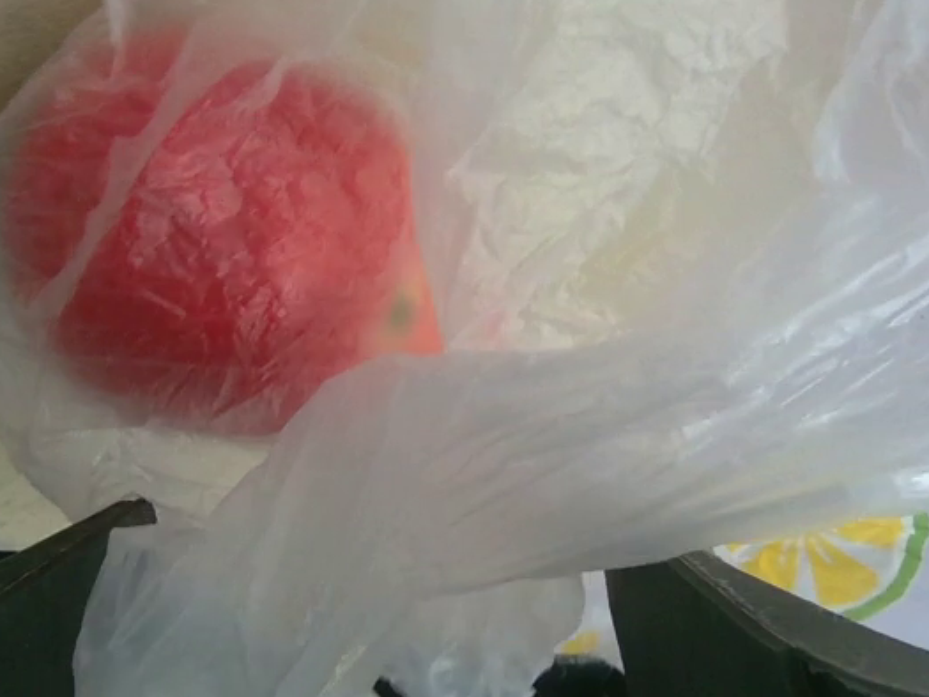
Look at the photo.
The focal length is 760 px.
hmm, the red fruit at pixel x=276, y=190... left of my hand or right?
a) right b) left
b
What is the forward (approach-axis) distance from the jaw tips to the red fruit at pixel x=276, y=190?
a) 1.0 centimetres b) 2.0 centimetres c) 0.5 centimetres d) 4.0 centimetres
d
